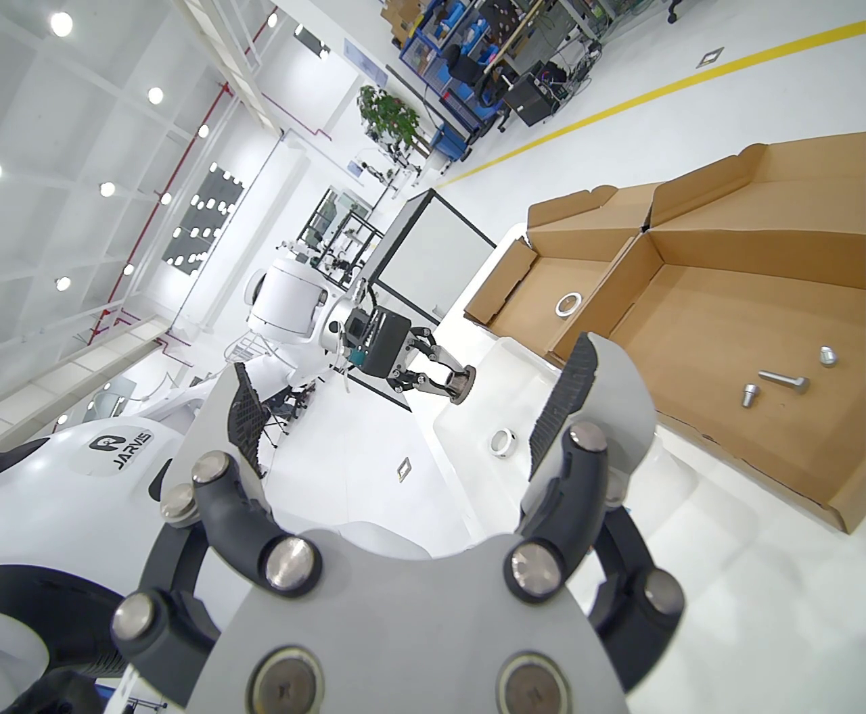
Prompt: Based on this photo, what's the distance between the bolt at (749, 390) and the green plant at (383, 110)?
Response: 5955 mm

Prompt: Is the green plant's width bigger than 400 mm? (yes/no)
Response: yes

Prompt: If I'm looking through this camera, how far away is the green plant?
Response: 4859 mm

